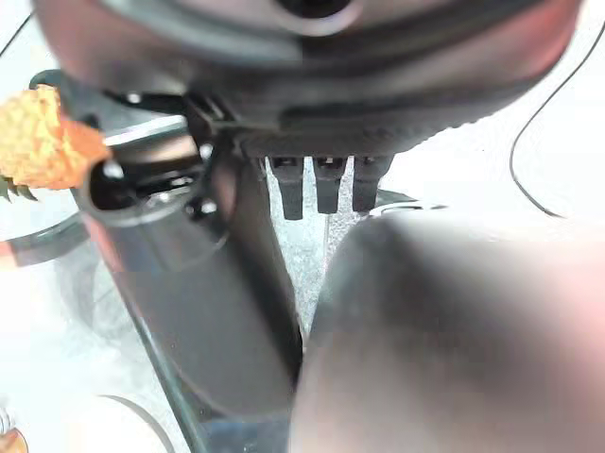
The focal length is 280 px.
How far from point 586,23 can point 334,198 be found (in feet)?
2.192

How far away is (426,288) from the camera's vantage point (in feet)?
0.292

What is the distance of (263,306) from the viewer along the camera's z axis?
0.068 meters

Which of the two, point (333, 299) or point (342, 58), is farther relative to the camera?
point (333, 299)

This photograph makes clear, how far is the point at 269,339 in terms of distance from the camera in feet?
0.239

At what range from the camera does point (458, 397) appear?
0.061 metres

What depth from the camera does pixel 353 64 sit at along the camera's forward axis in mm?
44

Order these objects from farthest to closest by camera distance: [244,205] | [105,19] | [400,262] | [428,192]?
[428,192]
[400,262]
[244,205]
[105,19]

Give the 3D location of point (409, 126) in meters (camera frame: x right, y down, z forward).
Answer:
(0.022, -0.022, 0.057)

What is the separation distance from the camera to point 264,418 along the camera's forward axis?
8.6 centimetres

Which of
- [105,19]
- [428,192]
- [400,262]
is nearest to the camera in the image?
[105,19]

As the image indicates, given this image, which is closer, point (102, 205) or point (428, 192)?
point (102, 205)

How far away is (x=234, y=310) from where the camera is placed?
6.3 centimetres

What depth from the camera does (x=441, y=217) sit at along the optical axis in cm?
12.8

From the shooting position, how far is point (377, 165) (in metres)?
0.108

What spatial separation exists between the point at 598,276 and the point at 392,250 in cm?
5.9

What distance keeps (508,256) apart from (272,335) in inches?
3.18

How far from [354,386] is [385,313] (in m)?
0.024

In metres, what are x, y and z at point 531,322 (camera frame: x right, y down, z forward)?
(0.056, 0.021, 0.069)

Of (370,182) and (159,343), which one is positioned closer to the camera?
(159,343)

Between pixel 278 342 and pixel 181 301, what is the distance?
29 mm

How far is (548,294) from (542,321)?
0.011 meters

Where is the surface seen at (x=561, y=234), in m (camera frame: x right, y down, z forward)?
(0.100, 0.000, 0.109)
